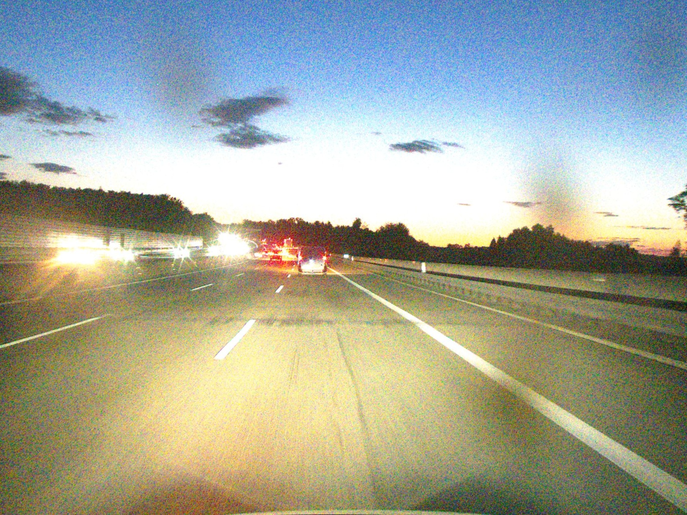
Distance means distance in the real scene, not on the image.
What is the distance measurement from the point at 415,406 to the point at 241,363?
3.43 m

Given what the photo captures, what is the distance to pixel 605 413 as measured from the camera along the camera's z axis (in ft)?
23.4

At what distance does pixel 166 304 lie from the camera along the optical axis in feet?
67.9

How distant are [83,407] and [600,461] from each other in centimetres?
479

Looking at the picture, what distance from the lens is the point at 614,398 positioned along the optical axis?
7.88 meters

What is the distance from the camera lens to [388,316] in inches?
709

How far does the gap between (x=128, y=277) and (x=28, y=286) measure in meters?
13.2

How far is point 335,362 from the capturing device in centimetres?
1019

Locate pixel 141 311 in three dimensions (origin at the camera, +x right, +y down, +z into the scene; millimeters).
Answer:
(-5160, 1328, 17660)

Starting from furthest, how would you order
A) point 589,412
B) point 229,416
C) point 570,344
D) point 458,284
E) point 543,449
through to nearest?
1. point 458,284
2. point 570,344
3. point 589,412
4. point 229,416
5. point 543,449

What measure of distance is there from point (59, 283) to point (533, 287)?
17.5 m

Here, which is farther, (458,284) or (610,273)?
(458,284)

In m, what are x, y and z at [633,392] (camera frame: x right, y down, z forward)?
(3.42, 1.52, 8.24)

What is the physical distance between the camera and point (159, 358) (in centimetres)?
1029

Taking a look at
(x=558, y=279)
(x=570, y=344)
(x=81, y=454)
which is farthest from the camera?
(x=558, y=279)

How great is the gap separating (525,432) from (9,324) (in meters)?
11.7

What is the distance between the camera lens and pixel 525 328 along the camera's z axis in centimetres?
1553

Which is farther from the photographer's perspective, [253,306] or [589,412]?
[253,306]

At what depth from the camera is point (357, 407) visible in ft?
23.5

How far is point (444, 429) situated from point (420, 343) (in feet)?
20.7

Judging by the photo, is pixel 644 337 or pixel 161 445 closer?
pixel 161 445

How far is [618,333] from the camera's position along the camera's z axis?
45.4ft

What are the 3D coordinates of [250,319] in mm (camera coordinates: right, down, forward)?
(-2184, 1388, 16287)
